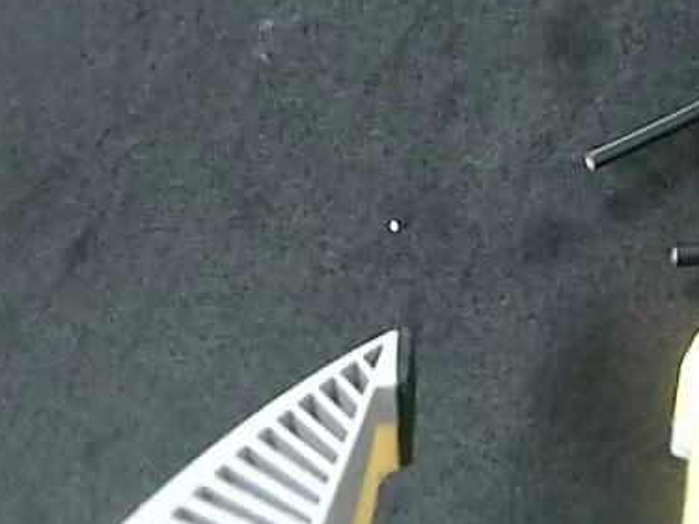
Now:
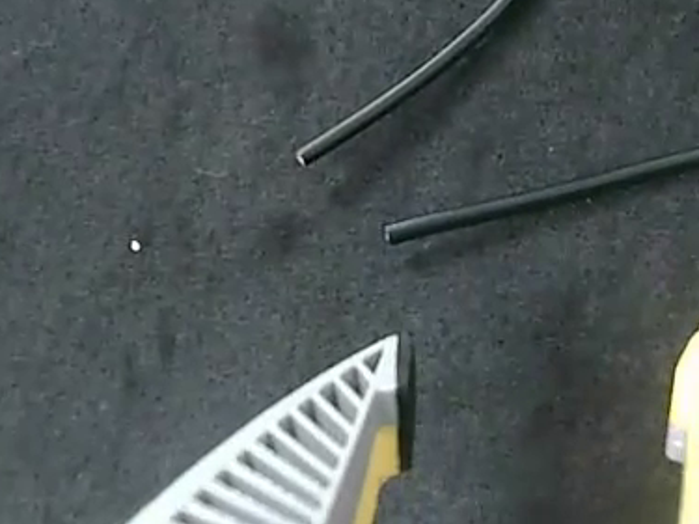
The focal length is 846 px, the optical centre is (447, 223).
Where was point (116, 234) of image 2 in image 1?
[375, 210]
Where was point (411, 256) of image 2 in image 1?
[689, 282]
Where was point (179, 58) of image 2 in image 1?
[460, 42]
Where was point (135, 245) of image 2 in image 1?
[393, 225]
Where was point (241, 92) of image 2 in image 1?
[521, 84]
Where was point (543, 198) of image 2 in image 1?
out of view
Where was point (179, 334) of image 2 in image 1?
[427, 324]
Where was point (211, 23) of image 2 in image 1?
[498, 10]
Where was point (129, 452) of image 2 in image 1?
hidden
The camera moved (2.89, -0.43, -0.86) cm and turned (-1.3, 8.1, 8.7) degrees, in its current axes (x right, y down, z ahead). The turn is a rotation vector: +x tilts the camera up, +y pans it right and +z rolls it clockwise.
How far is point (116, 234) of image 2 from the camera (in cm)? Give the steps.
Match in image 1: (375, 210)
Lens distortion: small
Corrected for the turn = (375, 210) rotated by (1.3, -8.1, -8.7) degrees = (250, 211)
Disparity in x = 250 − 116 = 134 px
Pixels from centre = 250 − 447 = -197 px
Depth = (focal length × move right − pixels from centre × move ahead) ÷ disparity = (846 × 2.89 − (-197) × (-0.86)) ÷ 134 = (2444.94 − 169.42) ÷ 134 = 2275.52 ÷ 134 = 17.0 cm
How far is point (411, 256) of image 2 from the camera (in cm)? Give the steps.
Match in image 1: (689, 282)
Lens distortion: small
Corrected for the turn = (689, 282) rotated by (1.3, -8.1, -8.7) degrees = (569, 234)
Disparity in x = 569 − 411 = 158 px
Pixels from centre = 569 − 447 = 122 px
Depth = (focal length × move right − pixels from centre × move ahead) ÷ disparity = (846 × 2.89 − 122 × (-0.86)) ÷ 158 = (2444.94 − (-104.92)) ÷ 158 = 2549.86 ÷ 158 = 16.1 cm
